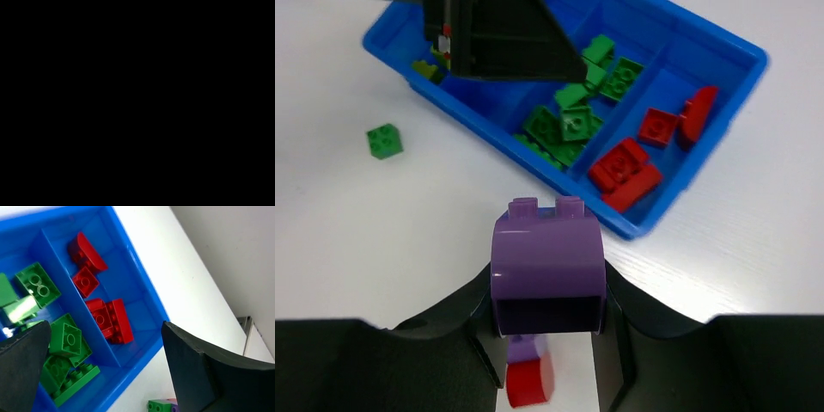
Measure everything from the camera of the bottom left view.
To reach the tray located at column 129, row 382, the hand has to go right.
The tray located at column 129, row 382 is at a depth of 21.1 centimetres.
